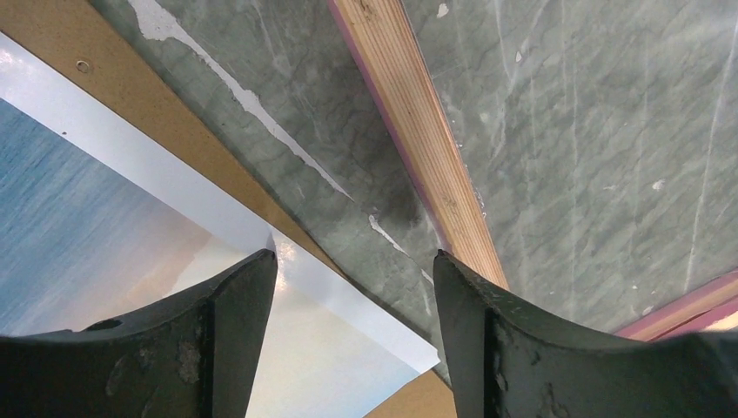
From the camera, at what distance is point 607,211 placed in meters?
0.19

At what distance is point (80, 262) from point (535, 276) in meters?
0.20

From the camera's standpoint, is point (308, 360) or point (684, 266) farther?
point (684, 266)

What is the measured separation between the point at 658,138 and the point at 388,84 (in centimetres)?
13.5

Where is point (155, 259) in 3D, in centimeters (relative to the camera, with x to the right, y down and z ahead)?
(-8.1, 1.8, 14.1)

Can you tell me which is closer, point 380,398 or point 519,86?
point 519,86

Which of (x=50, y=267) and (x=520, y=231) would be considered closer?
(x=50, y=267)

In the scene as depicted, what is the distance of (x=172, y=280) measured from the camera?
14.7 cm

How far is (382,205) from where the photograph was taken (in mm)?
157

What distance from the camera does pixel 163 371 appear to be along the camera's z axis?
6.8 cm

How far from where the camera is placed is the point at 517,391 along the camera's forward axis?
66 millimetres

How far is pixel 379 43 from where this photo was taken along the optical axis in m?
0.13

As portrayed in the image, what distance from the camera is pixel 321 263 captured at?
161mm

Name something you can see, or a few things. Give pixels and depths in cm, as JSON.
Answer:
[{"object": "backing board", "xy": [61, 36], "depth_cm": 10.5}]

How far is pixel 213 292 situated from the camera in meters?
0.10

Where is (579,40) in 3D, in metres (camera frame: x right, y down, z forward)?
(0.081, -0.066, 0.143)

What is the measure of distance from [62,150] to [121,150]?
0.02 meters

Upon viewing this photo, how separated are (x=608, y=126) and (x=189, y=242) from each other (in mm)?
182
